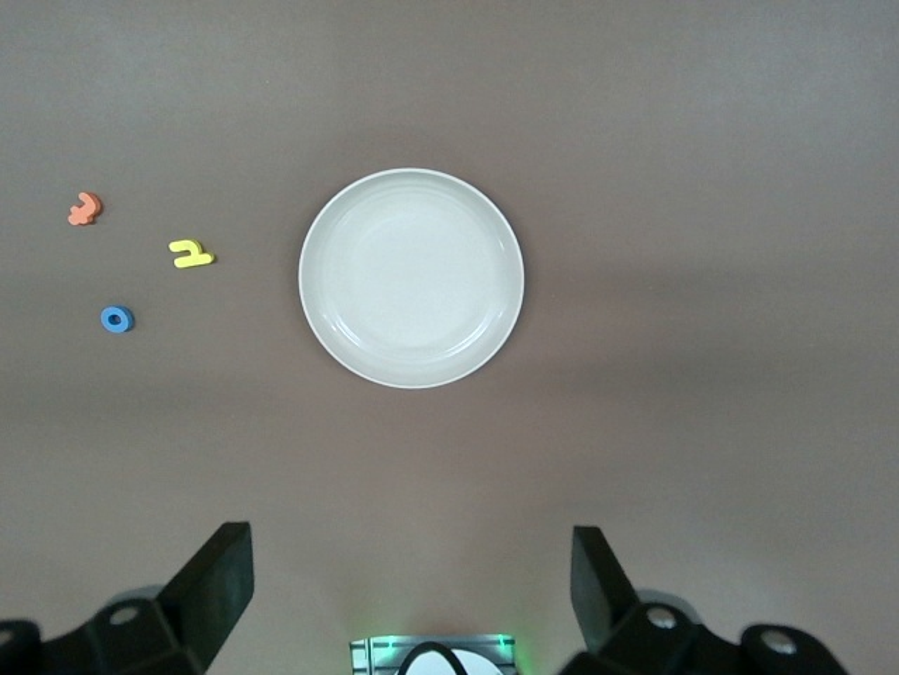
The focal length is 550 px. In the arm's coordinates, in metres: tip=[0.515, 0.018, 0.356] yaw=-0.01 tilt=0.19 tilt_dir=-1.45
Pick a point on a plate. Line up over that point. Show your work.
Plate: pixel (413, 267)
Where the gripper would land: (427, 289)
Error right in the image ≈ -0.012 m
Error up in the image ≈ 0.020 m
Image right, in the arm's axes = (cos(yaw), sin(yaw)) = (cos(-0.01), sin(-0.01)) = (1.000, -0.010)
Image up, in the arm's axes = (-sin(yaw), cos(yaw)) = (0.010, 1.000)
Move = error right · image right + error up · image up = -0.012 · (1.000, -0.010) + 0.020 · (0.010, 1.000) = (-0.012, 0.020) m
Target = tip + move = (0.515, 0.018) + (-0.012, 0.020) = (0.503, 0.038) m
Distance to move = √((-0.012)² + 0.020²) = 0.023 m
Already lined up (within 0.02 m)? 0.023 ≥ 0.02, so no
